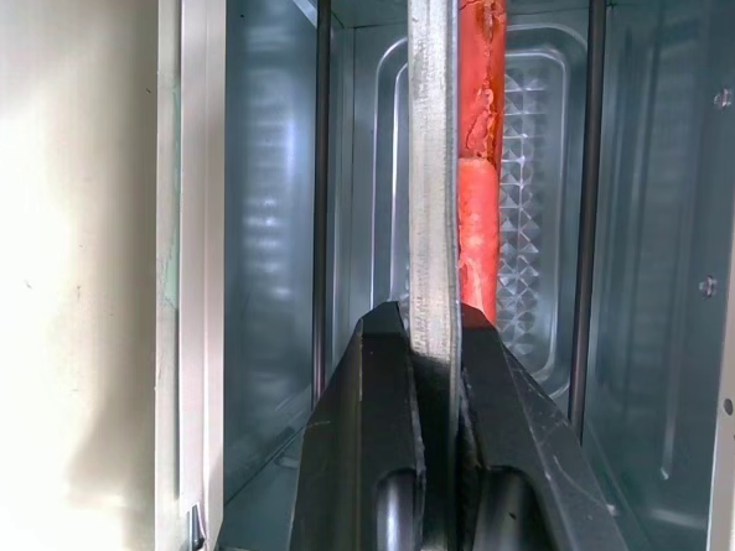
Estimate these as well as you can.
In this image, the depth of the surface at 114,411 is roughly 19.4 centimetres.
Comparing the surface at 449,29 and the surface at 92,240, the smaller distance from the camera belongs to the surface at 449,29.
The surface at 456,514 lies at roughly 6.6 centimetres from the camera.
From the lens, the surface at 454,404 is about 6.6 centimetres away.
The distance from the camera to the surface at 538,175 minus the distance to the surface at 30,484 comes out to 19.0 centimetres.
